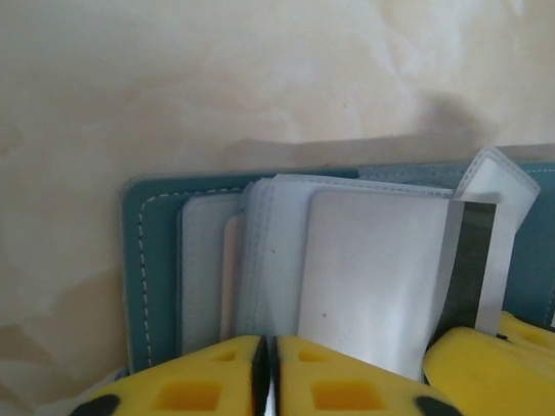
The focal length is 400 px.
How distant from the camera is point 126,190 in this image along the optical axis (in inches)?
3.07

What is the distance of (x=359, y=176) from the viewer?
0.342 ft

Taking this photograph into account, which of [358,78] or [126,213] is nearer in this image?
[126,213]

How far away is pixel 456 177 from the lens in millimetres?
108

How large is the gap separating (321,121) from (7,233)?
7.0cm

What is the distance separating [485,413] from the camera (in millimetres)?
92

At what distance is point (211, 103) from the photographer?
0.08 m

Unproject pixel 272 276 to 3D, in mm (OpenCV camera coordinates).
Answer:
(-1, 15, 88)

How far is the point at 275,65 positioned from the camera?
88 mm

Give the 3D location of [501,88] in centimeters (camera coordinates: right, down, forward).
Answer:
(7.0, -3.7, 12.7)

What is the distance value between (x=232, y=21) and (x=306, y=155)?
0.03m

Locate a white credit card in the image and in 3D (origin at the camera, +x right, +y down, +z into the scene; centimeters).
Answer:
(373, 276), at (2.3, 1.6, 9.6)

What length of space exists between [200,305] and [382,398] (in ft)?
0.14

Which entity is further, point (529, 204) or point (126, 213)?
point (529, 204)

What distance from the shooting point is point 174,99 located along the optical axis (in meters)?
0.08

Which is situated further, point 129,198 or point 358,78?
point 358,78

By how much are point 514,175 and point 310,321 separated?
0.07 metres

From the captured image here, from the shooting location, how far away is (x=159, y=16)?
74 millimetres
